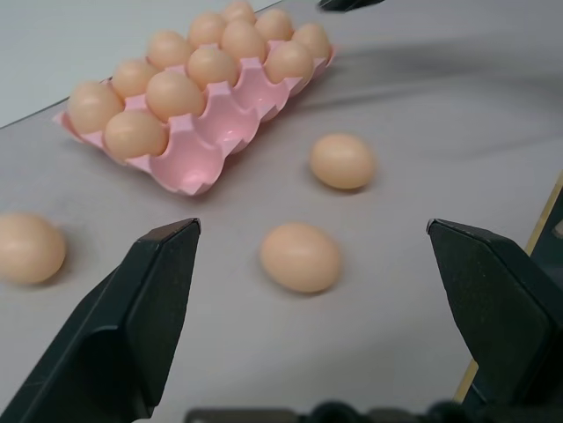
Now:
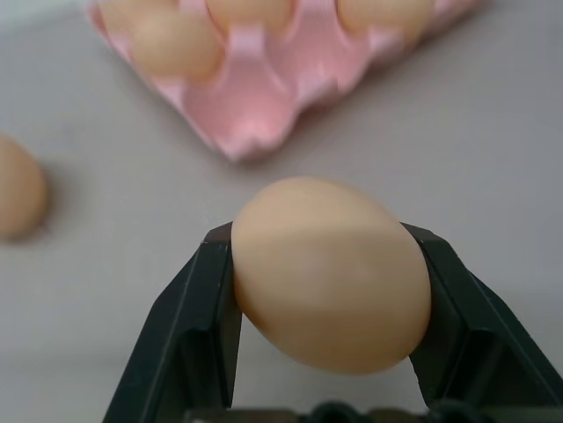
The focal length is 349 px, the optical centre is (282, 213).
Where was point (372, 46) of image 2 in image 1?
[260, 113]
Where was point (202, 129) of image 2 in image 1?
[165, 183]
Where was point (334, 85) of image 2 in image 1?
[242, 139]
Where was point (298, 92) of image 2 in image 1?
[221, 148]
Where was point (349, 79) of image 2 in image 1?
[251, 135]
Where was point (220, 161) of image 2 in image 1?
[179, 202]
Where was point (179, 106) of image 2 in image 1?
[148, 169]
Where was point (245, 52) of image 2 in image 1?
[182, 130]
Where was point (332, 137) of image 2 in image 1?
[248, 172]
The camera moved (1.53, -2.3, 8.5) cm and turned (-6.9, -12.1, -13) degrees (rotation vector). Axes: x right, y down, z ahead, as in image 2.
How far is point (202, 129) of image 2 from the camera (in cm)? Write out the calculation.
In image 1: (165, 183)
Lens distortion: small
Without the rotation = (165, 183) rotated by (6.9, 12.1, 13) degrees = (255, 126)
Shift in x = 255 - 202 = 53 px
Pixels from centre = 255 - 282 = -27 px
Depth = (focal length * move right - pixels from centre * move ahead) / shift = (349 * 1.53 - (-27) * 8.5) / 53 = (533.97 - (-229.5)) / 53 = 763.47 / 53 = 14.4 cm
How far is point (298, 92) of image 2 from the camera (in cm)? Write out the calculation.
In image 1: (221, 148)
Lens distortion: small
Without the rotation = (221, 148) rotated by (6.9, 12.1, 13) degrees = (315, 100)
Shift in x = 315 - 298 = 17 px
Pixels from centre = 315 - 282 = 33 px
Depth = (focal length * move right - pixels from centre * move ahead) / shift = (349 * 1.53 - 33 * 8.5) / 17 = (533.97 - 280.5) / 17 = 253.47 / 17 = 14.9 cm
